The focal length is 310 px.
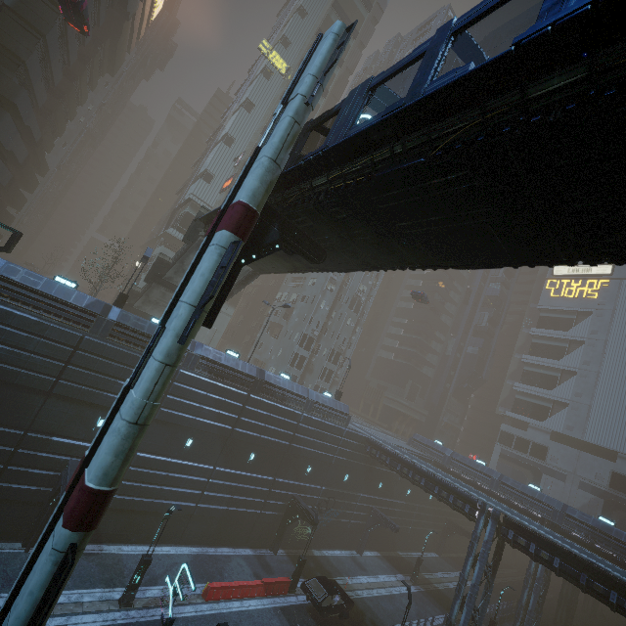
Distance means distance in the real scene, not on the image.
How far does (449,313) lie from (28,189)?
75082mm

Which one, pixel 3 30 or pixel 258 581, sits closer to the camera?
pixel 258 581

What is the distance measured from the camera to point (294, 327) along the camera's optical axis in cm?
4662

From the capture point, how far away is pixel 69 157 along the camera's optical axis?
75.6 meters

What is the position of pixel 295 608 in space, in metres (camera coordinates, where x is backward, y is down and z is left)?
(-22.25, 21.03, 1.22)

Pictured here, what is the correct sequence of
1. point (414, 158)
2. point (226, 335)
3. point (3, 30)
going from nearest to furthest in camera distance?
point (414, 158), point (3, 30), point (226, 335)

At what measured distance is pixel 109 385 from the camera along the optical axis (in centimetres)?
1962

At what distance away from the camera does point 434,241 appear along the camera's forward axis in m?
9.23

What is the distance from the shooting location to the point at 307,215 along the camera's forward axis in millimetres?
11047

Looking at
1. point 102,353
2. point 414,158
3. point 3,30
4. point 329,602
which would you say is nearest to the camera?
point 414,158

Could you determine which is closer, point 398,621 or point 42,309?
point 42,309

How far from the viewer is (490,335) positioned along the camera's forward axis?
2638 inches

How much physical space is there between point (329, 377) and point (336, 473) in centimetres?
1792

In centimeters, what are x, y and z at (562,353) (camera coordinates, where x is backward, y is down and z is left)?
(-5934, 770, -4738)

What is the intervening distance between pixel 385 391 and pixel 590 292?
1701 inches

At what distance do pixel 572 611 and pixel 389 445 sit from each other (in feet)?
114

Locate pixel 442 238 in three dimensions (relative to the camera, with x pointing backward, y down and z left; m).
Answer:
(-8.93, -2.13, -3.70)

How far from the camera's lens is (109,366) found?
1953cm

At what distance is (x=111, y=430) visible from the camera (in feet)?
28.7

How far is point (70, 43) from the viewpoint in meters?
31.6

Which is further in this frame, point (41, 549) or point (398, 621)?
point (398, 621)

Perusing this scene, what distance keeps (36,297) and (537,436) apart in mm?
71455

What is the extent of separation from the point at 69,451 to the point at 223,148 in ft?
125
